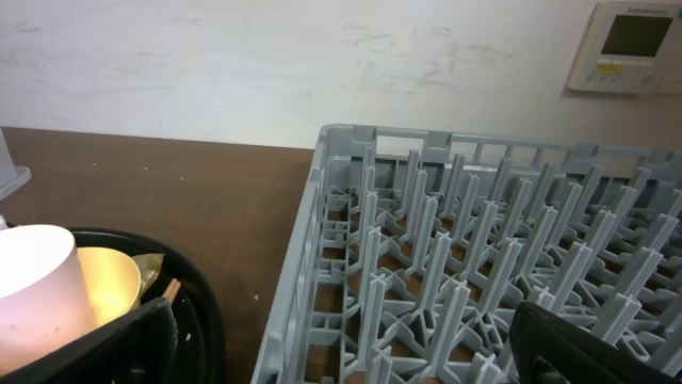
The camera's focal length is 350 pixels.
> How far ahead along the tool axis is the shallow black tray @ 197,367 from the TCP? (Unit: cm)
Something like 10.4 cm.
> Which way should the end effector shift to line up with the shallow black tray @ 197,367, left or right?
Left!
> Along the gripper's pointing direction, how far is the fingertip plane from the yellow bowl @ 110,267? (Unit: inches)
6.2 in or so.
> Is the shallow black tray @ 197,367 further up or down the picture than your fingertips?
The shallow black tray @ 197,367 is further down in the picture.
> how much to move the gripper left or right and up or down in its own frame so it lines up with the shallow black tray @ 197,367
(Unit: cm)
Move 10.4 cm left and 15.2 cm down.
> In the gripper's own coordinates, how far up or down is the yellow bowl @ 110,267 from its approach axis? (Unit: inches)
The gripper should go 4.0 in down.
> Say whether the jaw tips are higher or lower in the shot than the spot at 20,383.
The jaw tips are higher in the shot.
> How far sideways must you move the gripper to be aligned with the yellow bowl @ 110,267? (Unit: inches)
For the yellow bowl @ 110,267: 7.4 in left.
